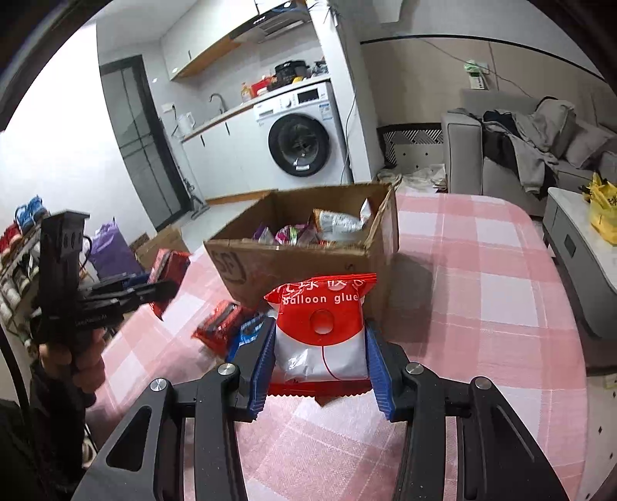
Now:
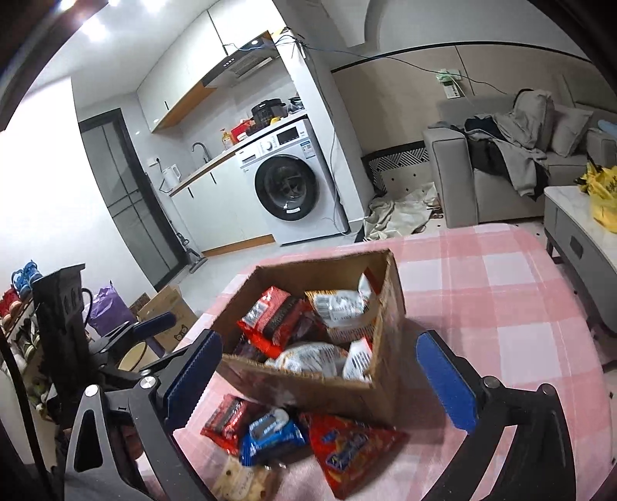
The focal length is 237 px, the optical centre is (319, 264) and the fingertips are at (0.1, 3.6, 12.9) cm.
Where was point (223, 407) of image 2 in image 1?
[217, 311]
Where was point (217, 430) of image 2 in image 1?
[209, 330]
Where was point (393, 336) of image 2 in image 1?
[386, 243]
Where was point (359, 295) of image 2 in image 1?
[360, 217]
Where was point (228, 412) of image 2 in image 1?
[221, 315]
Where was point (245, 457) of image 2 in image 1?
[231, 356]
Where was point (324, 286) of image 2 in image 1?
[330, 209]
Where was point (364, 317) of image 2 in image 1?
[362, 233]
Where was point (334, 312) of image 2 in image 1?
[336, 226]
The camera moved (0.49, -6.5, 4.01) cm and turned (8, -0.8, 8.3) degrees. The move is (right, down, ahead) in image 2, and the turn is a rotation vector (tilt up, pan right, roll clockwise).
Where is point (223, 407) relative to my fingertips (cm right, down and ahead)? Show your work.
Match in image 1: (217, 311)
Lens distortion: too large to triangulate
Depth: about 25.2 cm
Right of the camera: about -12.7 cm
Down from the camera: about 18.9 cm
From the fingertips = (right, down, depth) - fingertips = (-12.7, 18.9, 25.2) - (0.1, 3.6, 12.9) = (-12.8, 15.3, 12.3) cm
Between the fingers? no
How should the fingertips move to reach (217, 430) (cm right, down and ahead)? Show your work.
Match in image 1: (209, 330)
Lens distortion: too large to triangulate
Depth: about 22.0 cm
Right of the camera: about -12.7 cm
Down from the camera: about 20.6 cm
From the fingertips = (right, down, depth) - fingertips = (-12.7, 20.6, 22.0) - (0.1, 3.6, 12.9) = (-12.8, 17.0, 9.1) cm
Between the fingers? no
